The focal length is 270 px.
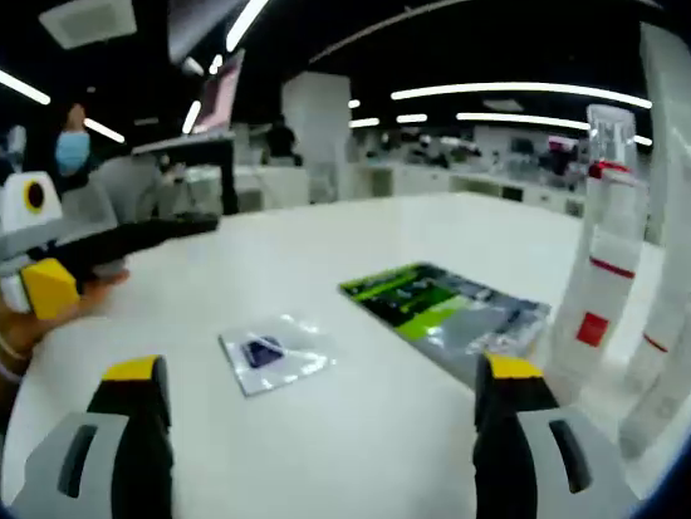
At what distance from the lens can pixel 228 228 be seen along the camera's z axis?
42.5 cm

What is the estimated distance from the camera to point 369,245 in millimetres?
346

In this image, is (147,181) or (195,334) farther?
(147,181)

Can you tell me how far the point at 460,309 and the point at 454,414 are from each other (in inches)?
3.91

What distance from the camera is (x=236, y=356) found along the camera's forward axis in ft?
0.484

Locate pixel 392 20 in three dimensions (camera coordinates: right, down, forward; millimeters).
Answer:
(625, -2720, 2122)

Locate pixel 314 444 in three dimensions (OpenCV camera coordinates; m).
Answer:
(-0.012, 0.083, 0.098)

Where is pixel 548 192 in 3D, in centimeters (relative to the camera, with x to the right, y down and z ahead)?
(163.5, -49.1, 162.9)

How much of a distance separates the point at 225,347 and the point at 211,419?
0.191ft

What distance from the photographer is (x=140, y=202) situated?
1.132m

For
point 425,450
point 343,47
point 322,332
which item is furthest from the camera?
point 343,47

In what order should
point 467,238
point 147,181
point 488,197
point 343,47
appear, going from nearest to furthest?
point 467,238, point 488,197, point 147,181, point 343,47

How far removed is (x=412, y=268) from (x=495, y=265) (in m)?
0.109

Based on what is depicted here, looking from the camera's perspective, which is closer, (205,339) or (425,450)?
(425,450)

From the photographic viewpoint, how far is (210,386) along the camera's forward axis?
121 mm

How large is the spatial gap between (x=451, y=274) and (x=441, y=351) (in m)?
0.126

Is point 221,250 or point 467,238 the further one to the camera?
point 467,238

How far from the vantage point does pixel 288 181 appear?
193.4 centimetres

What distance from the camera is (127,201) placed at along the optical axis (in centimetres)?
105.8

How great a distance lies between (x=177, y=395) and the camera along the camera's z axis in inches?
4.34

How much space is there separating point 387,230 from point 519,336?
284 millimetres

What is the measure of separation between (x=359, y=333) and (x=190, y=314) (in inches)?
5.21

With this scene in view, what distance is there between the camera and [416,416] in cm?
11.3
